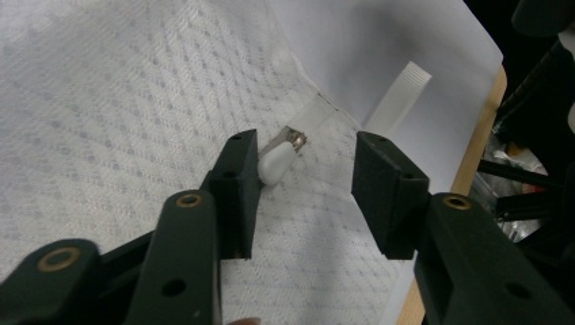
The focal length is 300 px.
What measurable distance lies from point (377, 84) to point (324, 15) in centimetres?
5.0

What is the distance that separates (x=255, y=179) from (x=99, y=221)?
0.164 feet

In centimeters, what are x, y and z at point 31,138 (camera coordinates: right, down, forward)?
(-7.7, -0.7, 8.7)

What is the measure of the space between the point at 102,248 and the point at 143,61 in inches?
2.62

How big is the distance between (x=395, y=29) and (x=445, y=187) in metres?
0.109

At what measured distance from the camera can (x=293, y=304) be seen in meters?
0.112

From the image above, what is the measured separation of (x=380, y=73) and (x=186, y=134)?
0.122 meters

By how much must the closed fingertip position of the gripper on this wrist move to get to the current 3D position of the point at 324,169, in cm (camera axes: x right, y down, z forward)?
(0.6, 0.1, 1.7)

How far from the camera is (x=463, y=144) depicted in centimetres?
19.6

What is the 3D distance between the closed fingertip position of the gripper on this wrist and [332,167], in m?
0.022

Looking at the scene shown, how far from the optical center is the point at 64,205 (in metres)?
0.088

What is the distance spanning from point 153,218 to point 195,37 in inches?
2.93

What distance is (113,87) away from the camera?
0.102 meters

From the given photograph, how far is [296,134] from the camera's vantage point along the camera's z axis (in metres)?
0.124

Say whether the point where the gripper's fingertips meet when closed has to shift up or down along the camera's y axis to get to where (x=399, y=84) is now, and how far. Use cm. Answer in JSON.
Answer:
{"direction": "up", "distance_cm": 3.5}

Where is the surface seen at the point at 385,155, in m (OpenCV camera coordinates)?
(0.029, -0.002, 0.087)

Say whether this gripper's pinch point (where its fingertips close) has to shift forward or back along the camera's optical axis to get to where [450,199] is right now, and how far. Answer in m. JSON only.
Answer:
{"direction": "back", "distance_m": 0.036}

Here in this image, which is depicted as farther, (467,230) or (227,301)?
(227,301)

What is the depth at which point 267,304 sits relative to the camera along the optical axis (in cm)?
10.8

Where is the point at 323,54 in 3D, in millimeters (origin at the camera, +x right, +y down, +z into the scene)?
(19, -58, 157)

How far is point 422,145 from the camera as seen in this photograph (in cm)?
17.5

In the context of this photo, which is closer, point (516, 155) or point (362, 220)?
point (362, 220)

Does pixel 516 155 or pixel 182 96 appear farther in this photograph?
pixel 516 155

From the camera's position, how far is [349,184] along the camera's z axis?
13.4cm

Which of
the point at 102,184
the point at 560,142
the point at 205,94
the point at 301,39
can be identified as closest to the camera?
the point at 102,184

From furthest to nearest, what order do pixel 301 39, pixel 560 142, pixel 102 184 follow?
pixel 560 142
pixel 301 39
pixel 102 184

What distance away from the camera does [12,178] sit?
8.4 centimetres
